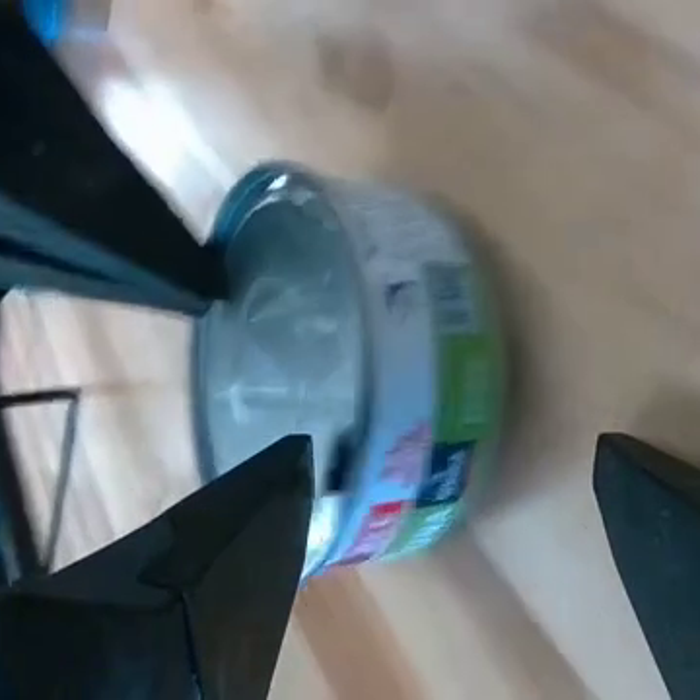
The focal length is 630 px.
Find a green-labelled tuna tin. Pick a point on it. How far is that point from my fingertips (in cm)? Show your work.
Where the fingertips would meet: pixel (463, 466), depth ≈ 11.0 cm
Green-labelled tuna tin: pixel (347, 356), depth ≈ 11.2 cm
Forward = object depth − fingertip depth = 11.2 − 11.0 = 0.2 cm
Right of the fingertips ≈ -2.0 cm
Down from the fingertips ≈ -1.9 cm
Distance = √(forward² + right² + down²) = √(0.2² + (-2.0)² + (-1.9)²) = 2.8 cm
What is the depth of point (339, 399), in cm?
11.5
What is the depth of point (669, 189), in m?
0.100
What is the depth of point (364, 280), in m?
0.109
